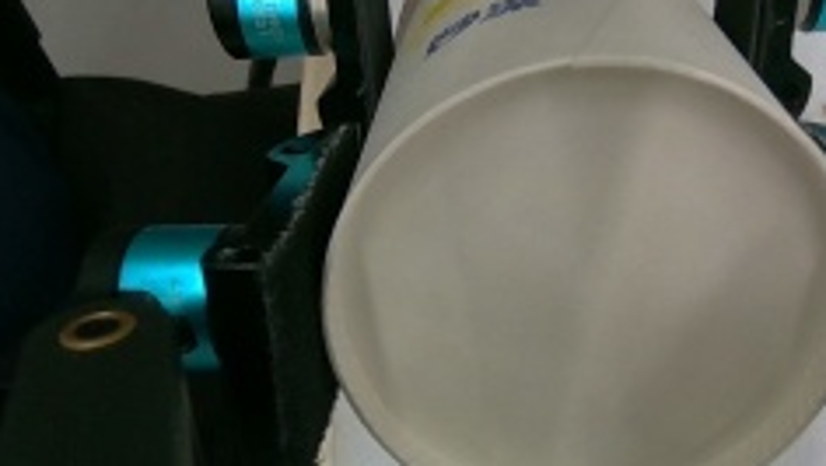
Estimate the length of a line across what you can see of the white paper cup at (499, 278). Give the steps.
Physical span: about 5.1 cm
Edge pixels: (347, 393), (759, 84)
Apparent span = sqrt((759 - 347)^2 + (393 - 84)^2) = 515 px
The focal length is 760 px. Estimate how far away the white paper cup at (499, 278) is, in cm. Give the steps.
Distance from the camera = focal length * physical span / apparent span = 760 * 5.1 / 515 = 7.5 cm
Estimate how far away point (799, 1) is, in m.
0.124
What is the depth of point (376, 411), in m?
0.082
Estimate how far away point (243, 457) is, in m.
0.078
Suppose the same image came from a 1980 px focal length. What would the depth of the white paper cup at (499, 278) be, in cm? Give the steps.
Distance from the camera = focal length * physical span / apparent span = 1980 * 5.1 / 515 = 19.6 cm
